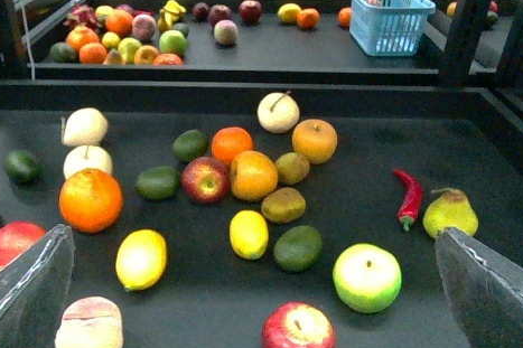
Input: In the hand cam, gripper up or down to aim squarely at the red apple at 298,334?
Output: down
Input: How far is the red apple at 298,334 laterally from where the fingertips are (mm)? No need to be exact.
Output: right: 82
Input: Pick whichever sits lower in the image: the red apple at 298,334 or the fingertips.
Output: The red apple at 298,334.
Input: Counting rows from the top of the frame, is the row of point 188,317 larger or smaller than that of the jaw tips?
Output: Larger.
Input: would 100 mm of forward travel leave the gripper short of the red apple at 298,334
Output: Yep.
